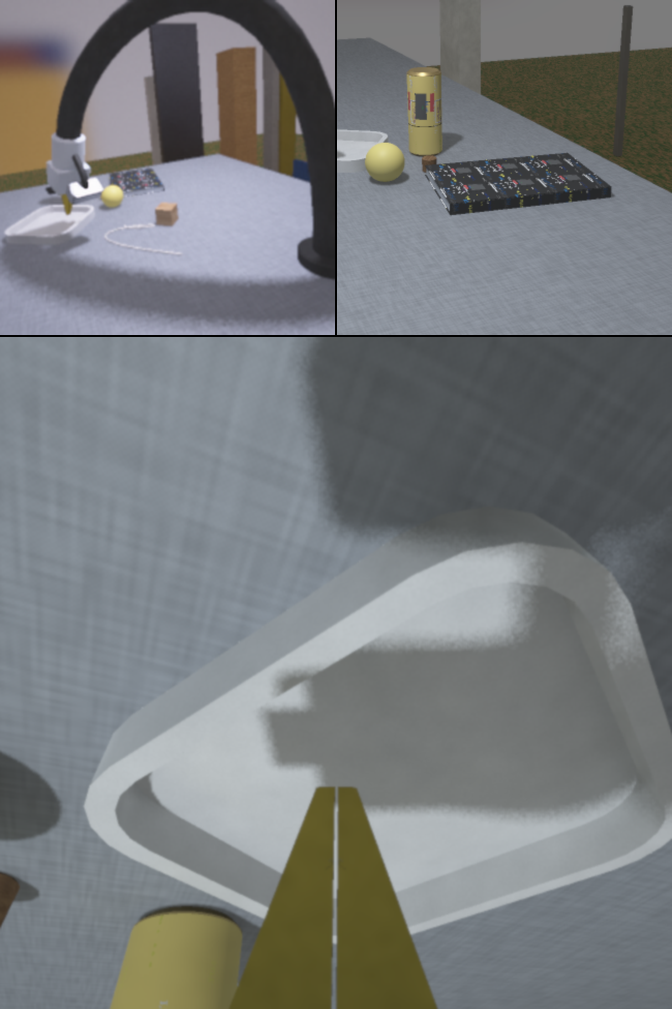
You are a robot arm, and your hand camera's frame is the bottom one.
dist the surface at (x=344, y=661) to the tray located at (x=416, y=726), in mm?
34 mm

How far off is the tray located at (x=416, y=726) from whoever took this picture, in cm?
13.4 cm

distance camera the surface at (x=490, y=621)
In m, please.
0.111 m

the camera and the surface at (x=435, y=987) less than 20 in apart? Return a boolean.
true

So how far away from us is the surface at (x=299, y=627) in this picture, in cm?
9.9 cm

